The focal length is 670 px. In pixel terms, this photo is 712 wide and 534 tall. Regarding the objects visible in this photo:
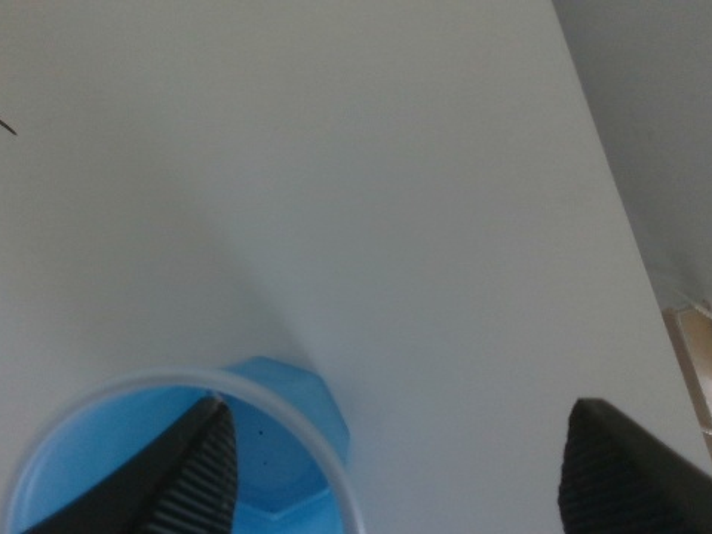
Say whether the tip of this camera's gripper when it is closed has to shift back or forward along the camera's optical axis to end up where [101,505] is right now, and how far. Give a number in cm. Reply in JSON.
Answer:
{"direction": "back", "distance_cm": 3.7}

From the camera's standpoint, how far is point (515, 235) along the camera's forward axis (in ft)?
0.67

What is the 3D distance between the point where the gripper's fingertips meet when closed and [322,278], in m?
0.10

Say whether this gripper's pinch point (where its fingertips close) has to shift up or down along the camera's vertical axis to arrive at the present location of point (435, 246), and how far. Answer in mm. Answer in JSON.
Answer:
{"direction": "up", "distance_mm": 38}

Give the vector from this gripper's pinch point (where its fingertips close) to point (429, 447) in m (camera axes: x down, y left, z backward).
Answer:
(0.025, -0.015, -0.090)

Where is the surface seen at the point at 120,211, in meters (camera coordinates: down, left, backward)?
(-0.018, 0.075, -0.216)

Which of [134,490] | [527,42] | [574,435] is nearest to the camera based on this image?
[134,490]

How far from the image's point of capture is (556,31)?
202 millimetres

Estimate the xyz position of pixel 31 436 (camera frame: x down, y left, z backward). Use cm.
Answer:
(5.5, 10.5, -22.1)

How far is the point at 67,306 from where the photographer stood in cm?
21.9

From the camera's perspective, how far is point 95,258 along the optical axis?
8.56 inches

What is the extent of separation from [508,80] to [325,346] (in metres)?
0.10

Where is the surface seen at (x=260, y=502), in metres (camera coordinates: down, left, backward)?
(0.075, 0.031, -0.216)

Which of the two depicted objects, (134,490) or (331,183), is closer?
(134,490)

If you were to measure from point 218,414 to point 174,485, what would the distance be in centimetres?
2.0

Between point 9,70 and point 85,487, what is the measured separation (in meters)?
0.14

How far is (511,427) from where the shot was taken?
0.21 meters

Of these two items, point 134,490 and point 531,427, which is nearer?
point 134,490

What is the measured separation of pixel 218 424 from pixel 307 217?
0.368ft

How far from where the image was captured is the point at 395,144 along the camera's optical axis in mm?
207

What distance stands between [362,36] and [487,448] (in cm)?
13.3

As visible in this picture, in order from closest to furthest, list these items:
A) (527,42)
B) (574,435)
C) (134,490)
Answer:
1. (134,490)
2. (574,435)
3. (527,42)

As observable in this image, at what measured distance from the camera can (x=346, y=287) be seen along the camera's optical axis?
0.21 m

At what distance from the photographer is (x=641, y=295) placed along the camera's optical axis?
0.661 ft

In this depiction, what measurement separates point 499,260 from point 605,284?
3.3 cm

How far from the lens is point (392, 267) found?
209mm

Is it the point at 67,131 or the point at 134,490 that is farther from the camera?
the point at 67,131
